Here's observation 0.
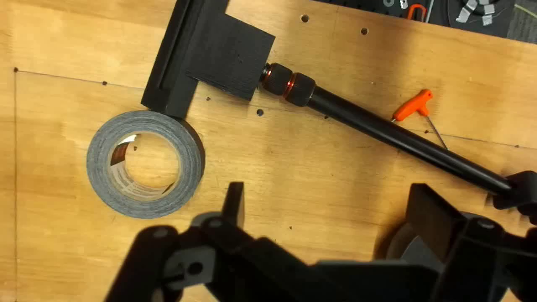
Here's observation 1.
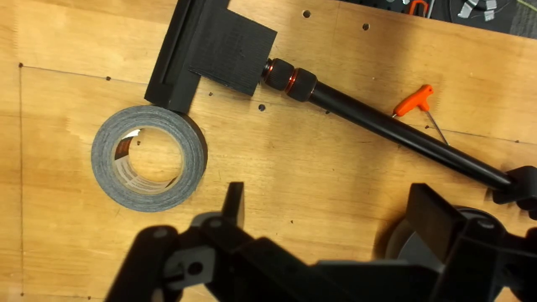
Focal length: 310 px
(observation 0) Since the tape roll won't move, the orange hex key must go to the left in the image to meet it.
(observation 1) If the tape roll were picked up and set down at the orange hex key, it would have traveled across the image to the right.
